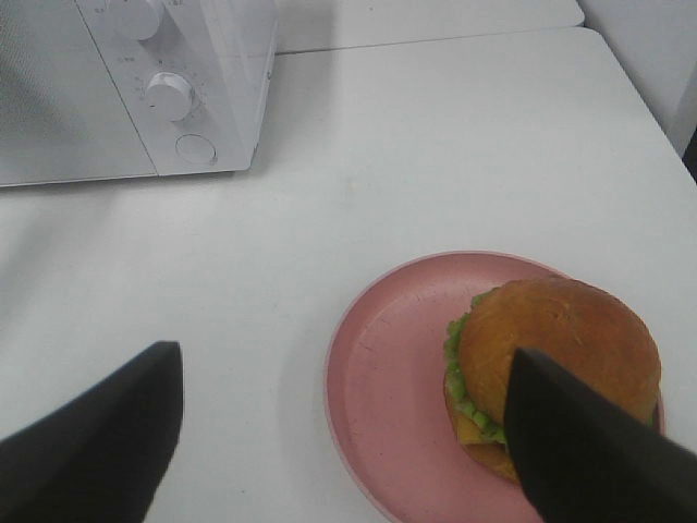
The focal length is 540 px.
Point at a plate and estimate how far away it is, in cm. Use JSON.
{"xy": [398, 447], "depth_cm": 33.9}
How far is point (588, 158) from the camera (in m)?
0.505
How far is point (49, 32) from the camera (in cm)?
42.9
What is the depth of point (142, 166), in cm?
52.8
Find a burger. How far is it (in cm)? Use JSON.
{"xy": [564, 318], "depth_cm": 26.8}
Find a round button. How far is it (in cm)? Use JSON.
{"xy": [168, 93], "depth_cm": 44.9}
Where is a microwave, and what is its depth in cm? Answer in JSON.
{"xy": [120, 87], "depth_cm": 46.5}
